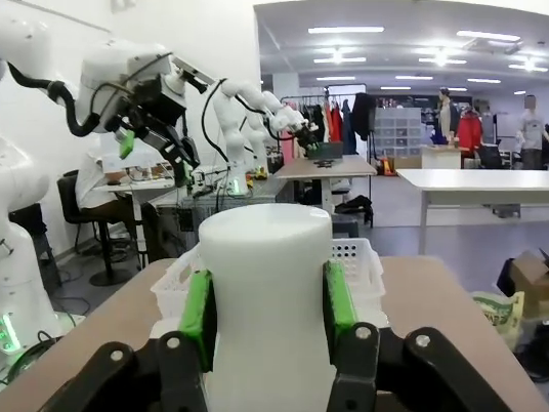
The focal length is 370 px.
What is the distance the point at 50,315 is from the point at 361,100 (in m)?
3.75

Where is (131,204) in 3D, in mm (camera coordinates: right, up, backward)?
(-997, 10, -2472)

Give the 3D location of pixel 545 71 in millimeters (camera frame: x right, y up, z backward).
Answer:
(4710, 2310, -4922)

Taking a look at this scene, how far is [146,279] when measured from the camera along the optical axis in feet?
2.19

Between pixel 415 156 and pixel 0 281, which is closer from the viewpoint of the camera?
pixel 0 281

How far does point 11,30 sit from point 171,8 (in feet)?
11.72

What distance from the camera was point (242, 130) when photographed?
7.995 feet

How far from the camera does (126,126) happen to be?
1.496 ft

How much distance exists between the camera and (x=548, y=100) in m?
5.14

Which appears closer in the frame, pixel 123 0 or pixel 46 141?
pixel 46 141

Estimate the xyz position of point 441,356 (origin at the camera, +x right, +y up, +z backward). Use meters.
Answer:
(0.050, -0.045, -0.098)

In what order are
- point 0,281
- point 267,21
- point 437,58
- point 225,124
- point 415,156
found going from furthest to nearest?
point 415,156
point 437,58
point 267,21
point 225,124
point 0,281

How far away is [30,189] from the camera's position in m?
0.63

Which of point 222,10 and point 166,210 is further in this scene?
point 222,10

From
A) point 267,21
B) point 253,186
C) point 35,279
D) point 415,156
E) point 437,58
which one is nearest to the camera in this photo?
point 35,279

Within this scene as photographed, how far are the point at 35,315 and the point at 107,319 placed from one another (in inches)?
10.47

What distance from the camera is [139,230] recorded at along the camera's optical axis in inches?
94.51

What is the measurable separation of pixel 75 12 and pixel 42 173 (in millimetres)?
3443

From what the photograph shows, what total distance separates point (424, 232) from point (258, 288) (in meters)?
1.70

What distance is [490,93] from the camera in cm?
545.8

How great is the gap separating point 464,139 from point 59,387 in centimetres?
601.9

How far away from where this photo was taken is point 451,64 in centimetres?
538.4

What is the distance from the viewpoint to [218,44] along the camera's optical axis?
363.3cm
